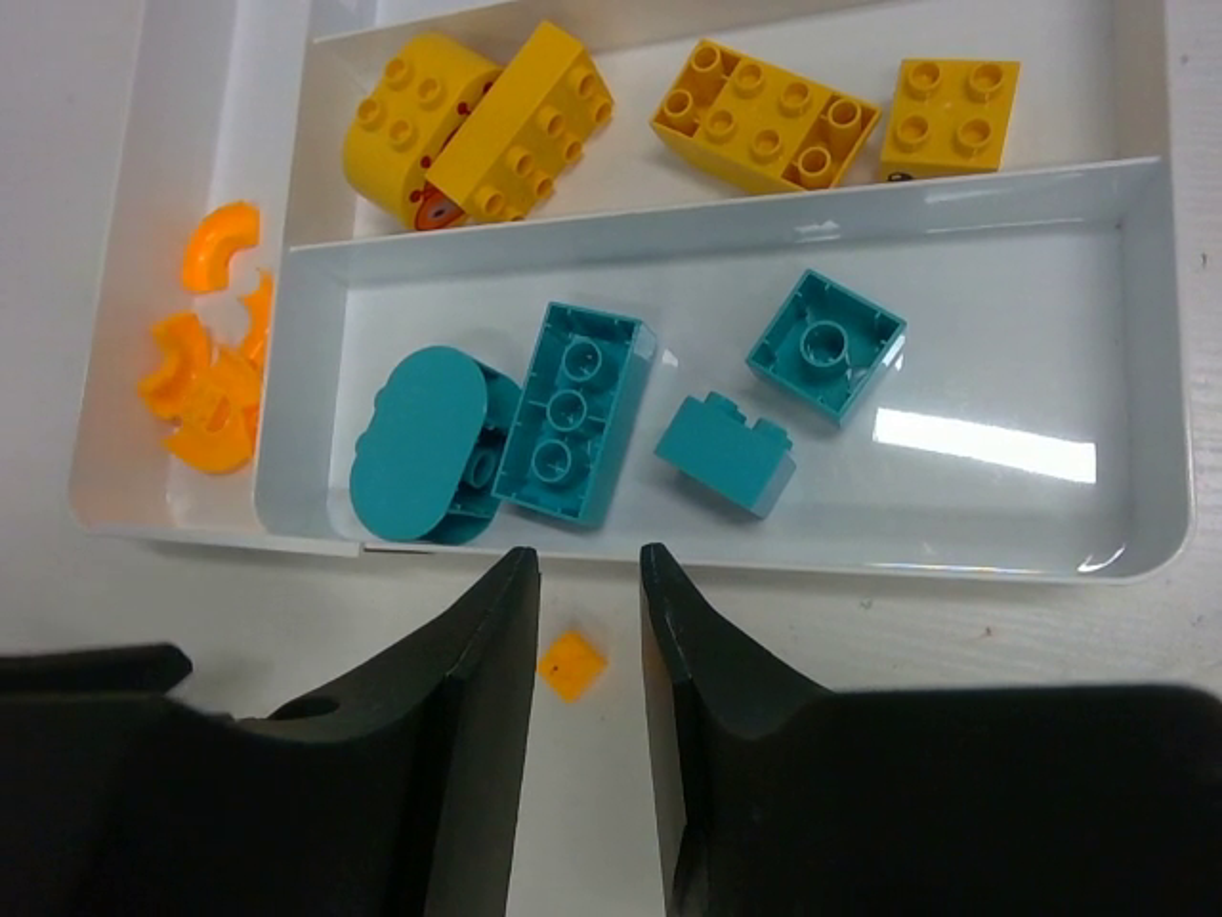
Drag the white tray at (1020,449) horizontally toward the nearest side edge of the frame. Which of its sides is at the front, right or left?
right
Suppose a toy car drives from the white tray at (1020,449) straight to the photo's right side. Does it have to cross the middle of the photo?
no
